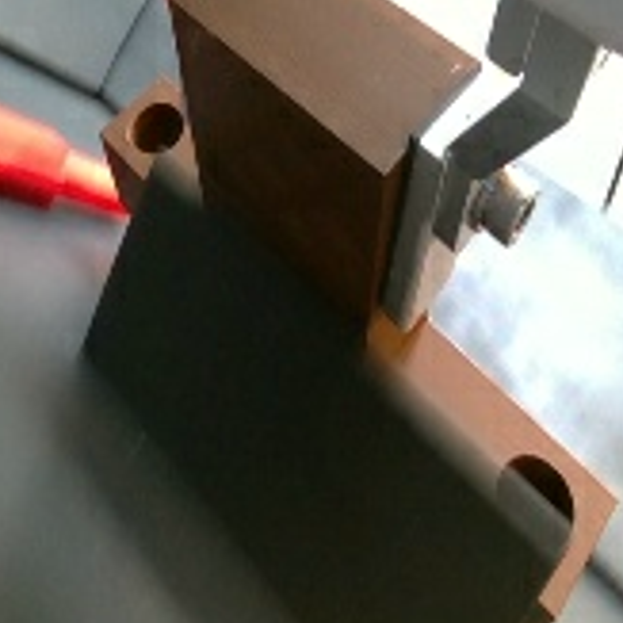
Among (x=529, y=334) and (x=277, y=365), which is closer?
(x=277, y=365)

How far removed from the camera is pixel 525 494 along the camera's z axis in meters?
0.12

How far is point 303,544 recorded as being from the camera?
0.14 metres

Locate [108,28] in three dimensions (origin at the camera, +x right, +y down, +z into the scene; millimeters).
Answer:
(-171, -179, 492)

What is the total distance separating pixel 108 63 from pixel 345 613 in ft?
1.48

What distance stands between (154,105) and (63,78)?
0.28 m

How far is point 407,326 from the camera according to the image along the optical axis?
0.13 meters

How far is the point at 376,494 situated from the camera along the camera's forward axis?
13.0cm

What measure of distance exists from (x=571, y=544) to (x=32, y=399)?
134 millimetres

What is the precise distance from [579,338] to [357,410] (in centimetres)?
30.0

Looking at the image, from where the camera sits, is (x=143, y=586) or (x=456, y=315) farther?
(x=456, y=315)

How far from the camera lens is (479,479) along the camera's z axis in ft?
0.40

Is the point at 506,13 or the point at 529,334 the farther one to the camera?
the point at 529,334

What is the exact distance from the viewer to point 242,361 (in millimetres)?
145

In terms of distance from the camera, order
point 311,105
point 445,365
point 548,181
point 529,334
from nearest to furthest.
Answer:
point 311,105, point 445,365, point 529,334, point 548,181

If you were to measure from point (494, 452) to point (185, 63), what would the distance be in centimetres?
10.9

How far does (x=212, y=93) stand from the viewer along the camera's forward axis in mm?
134

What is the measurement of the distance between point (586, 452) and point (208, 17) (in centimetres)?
30.5

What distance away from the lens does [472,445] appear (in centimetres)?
12.4

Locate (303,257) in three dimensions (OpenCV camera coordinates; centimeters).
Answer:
(-0.2, -0.9, 13.7)

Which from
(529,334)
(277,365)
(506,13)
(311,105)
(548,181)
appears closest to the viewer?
(506,13)

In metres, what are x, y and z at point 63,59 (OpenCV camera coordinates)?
(-0.189, -0.144, 0.441)

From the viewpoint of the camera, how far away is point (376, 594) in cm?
12.9
